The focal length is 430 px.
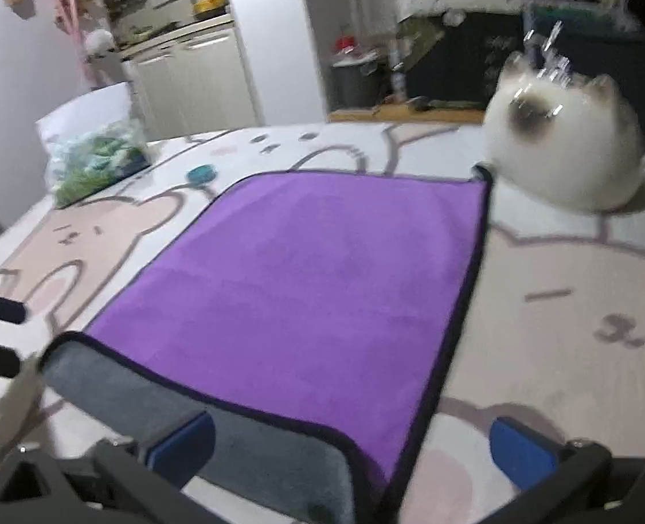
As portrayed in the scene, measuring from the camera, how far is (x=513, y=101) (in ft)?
1.160

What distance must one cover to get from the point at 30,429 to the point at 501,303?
376 mm

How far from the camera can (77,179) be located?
1.993ft

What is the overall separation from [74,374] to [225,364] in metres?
0.127

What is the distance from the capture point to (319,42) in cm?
203.6

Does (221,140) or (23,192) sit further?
(23,192)

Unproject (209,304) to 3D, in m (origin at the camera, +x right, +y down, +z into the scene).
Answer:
(-0.089, 0.032, 0.328)

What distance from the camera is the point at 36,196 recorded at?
96.6cm

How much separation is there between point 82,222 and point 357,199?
1.341 ft

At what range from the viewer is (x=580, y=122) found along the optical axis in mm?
302

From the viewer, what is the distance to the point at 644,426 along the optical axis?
174 mm

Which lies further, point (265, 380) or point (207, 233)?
point (207, 233)

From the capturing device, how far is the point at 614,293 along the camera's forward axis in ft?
0.840

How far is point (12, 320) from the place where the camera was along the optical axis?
0.288 metres

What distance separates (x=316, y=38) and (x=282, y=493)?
222.7cm

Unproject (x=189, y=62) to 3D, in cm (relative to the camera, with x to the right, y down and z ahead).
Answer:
(-83.5, -126.4, 236.9)

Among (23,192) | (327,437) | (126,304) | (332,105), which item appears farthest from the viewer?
(332,105)

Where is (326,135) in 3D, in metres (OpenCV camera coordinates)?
(0.004, -0.176, 0.574)

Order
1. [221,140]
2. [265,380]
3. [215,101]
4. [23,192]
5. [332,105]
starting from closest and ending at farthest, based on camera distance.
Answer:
[265,380], [221,140], [23,192], [332,105], [215,101]

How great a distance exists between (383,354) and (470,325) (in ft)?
0.201

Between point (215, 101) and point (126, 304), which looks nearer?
point (126, 304)

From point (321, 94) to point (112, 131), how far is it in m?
1.717

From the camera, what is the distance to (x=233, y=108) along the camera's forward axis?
249.7 centimetres
